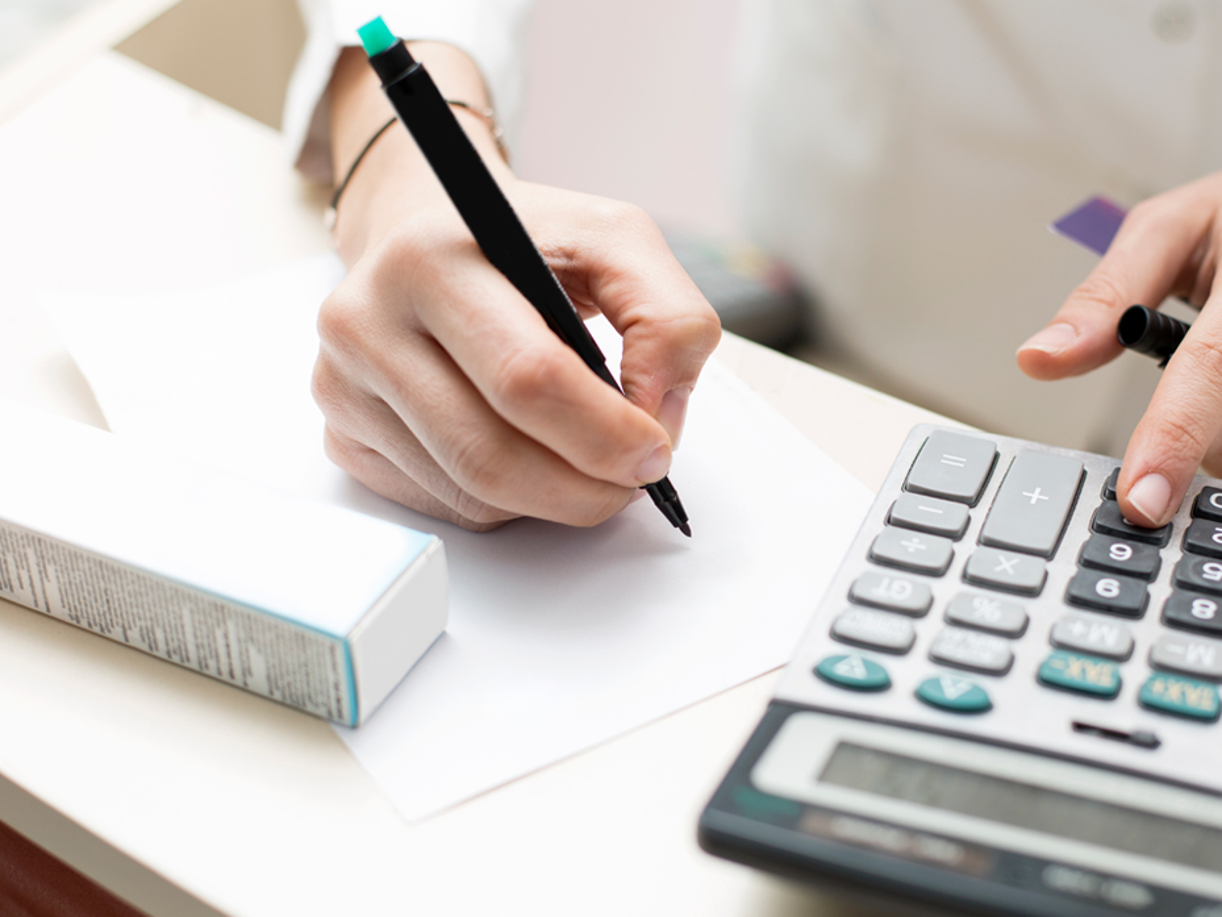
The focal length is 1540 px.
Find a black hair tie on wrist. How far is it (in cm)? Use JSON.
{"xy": [393, 120], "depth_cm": 42.3}
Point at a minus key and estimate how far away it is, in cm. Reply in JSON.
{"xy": [930, 516], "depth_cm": 30.6}
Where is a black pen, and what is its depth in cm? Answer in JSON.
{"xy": [488, 211], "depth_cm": 30.4}
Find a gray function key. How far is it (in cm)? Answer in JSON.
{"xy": [1033, 503], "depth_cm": 31.0}
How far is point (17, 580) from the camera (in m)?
0.304
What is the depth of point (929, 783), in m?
0.257
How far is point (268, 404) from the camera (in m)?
0.364
